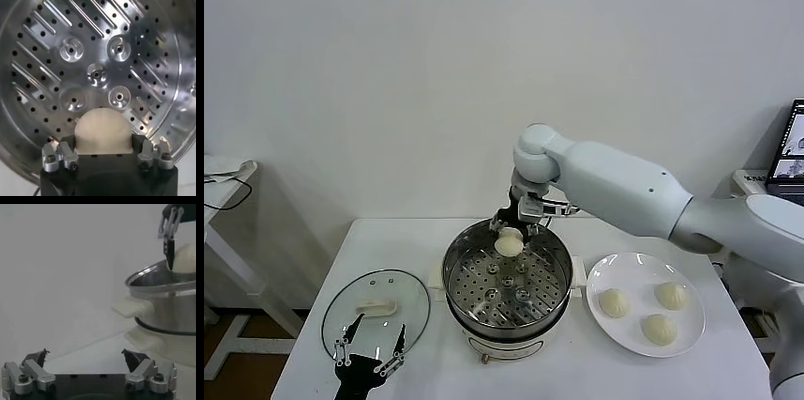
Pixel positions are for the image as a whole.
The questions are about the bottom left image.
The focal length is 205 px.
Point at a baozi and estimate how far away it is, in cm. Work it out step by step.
Location: (188, 257)
Opposite edges: (190, 243), (190, 272)
Apparent size = 272 - 243 = 29 px
Physical size ≈ 5.4 cm
Depth = focal length * physical size / apparent size = 205 * 5.4 / 29 = 38.2 cm
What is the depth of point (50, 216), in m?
0.619
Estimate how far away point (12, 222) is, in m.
0.610
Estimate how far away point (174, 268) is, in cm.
40.1
